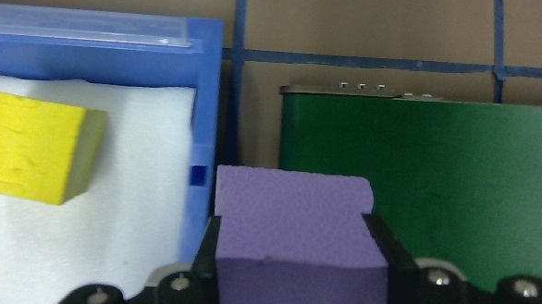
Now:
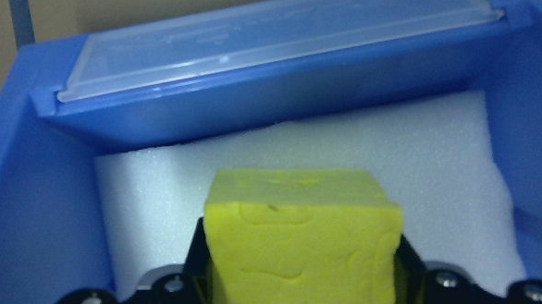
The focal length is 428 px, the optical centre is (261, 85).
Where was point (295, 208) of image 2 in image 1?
[45, 103]
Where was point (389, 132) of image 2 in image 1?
[139, 99]
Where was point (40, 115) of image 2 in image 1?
out of view
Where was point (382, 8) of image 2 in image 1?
[138, 28]
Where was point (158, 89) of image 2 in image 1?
[5, 36]
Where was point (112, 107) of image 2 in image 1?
out of view
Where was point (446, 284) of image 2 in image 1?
on the gripper
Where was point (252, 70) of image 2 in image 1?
[56, 40]
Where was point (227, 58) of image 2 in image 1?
[46, 31]
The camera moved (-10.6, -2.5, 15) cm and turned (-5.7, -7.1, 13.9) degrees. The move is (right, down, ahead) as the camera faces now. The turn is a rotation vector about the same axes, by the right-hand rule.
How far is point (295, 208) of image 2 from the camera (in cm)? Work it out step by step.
Same point in image 1: (45, 103)
Lens distortion: small
With the camera's turn undone = (45, 103) rotated by (5.7, 7.1, -13.9) degrees = (113, 103)
Parallax in x = 113 − 295 = -182 px
Pixels from centre = 113 − 261 = -148 px
Depth = (focal length × move right − pixels from centre × move ahead) / parallax = (428 × (-10.6) − (-148) × 15) / (-182) = (-4536.8 − (-2220)) / (-182) = -2316.8 / (-182) = 12.7 cm
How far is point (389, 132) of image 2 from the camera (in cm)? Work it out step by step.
Same point in image 1: (139, 99)
Lens distortion: small
With the camera's turn undone = (139, 99) rotated by (5.7, 7.1, -13.9) degrees = (196, 79)
Parallax in x = 196 − 389 = -193 px
Pixels from centre = 196 − 261 = -65 px
Depth = (focal length × move right − pixels from centre × move ahead) / parallax = (428 × (-10.6) − (-65) × 15) / (-193) = (-4536.8 − (-975)) / (-193) = -3561.8 / (-193) = 18.5 cm
